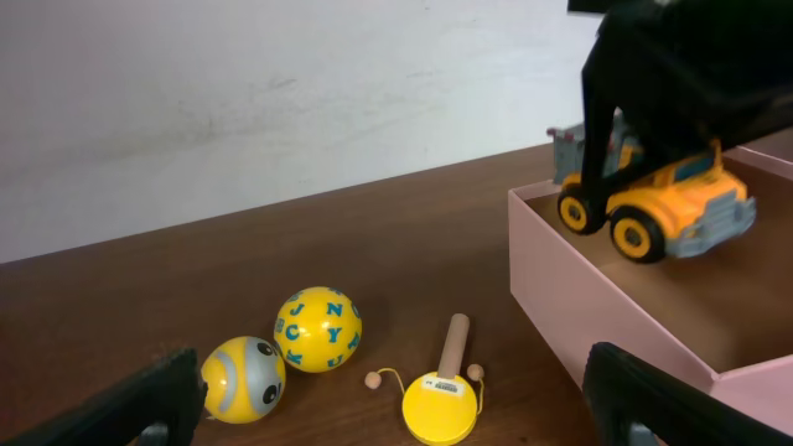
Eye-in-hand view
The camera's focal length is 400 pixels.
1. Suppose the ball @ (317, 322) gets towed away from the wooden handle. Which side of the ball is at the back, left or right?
right
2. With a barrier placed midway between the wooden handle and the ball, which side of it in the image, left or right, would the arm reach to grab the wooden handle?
right
